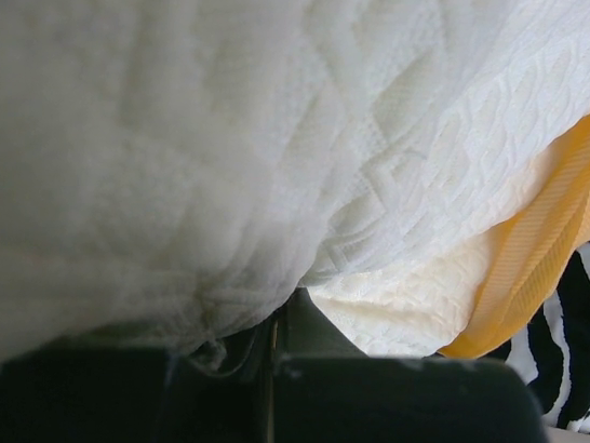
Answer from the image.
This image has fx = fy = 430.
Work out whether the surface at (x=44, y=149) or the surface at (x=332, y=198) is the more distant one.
That would be the surface at (x=332, y=198).

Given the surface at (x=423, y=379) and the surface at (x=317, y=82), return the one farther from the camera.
the surface at (x=317, y=82)

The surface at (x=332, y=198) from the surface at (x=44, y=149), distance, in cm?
approx 5.9 cm

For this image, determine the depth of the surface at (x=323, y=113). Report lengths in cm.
About 7.2 cm from the camera.

